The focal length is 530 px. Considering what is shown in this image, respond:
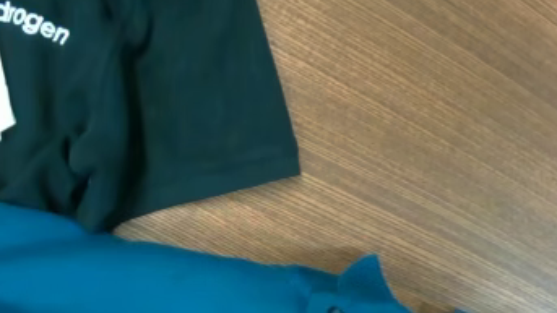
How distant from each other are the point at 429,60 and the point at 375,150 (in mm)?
81

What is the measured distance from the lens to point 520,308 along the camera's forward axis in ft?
1.232

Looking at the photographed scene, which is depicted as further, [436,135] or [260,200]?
[436,135]

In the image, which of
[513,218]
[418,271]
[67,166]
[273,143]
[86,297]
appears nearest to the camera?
[86,297]

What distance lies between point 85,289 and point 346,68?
0.214 meters

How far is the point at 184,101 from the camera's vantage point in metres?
0.321

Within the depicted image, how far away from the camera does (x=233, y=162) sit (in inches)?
12.60

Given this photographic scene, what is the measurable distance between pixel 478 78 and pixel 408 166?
92 mm

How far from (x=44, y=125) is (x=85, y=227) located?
0.197 feet

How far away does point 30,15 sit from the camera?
298mm

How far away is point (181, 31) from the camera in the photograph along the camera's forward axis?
324mm

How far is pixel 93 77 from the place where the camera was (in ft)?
0.952

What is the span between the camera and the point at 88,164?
0.920 feet

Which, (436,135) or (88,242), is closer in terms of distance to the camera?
(88,242)

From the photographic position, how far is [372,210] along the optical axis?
0.353 meters

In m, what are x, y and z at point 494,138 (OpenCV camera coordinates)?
(0.162, -0.013, 0.388)

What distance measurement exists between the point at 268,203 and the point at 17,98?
0.509 ft

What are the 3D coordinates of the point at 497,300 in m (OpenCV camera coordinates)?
(0.158, 0.104, 0.371)

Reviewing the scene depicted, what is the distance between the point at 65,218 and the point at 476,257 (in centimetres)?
27.2

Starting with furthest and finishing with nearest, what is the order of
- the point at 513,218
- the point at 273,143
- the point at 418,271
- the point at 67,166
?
the point at 513,218 → the point at 418,271 → the point at 273,143 → the point at 67,166

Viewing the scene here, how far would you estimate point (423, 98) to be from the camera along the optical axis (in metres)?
0.375

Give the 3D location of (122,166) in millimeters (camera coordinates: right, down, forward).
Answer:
(-83, 5, 286)

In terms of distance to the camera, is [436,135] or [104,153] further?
[436,135]
